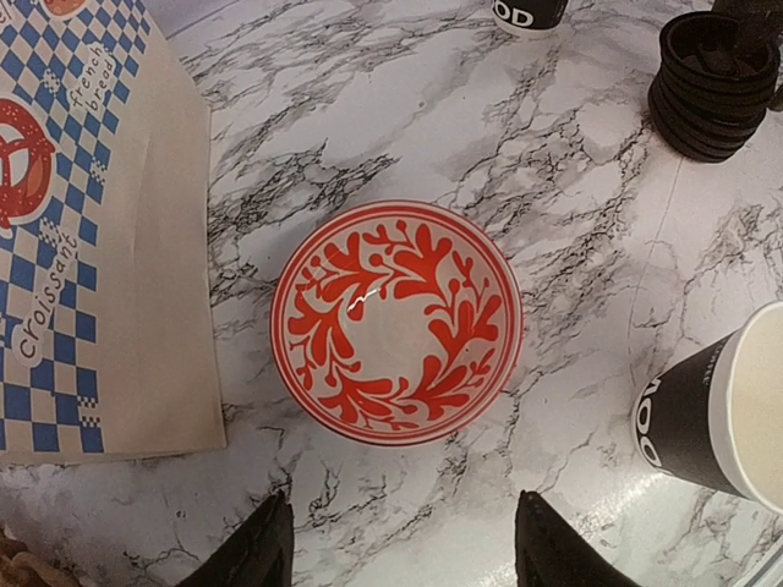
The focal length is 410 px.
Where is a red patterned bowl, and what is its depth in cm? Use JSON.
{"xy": [398, 306], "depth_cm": 22.9}
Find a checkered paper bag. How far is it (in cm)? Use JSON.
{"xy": [110, 372], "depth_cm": 14.4}
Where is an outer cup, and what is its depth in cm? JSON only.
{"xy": [707, 416], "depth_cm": 12.4}
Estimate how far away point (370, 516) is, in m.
0.21
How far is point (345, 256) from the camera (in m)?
0.21
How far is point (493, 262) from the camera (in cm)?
18.9
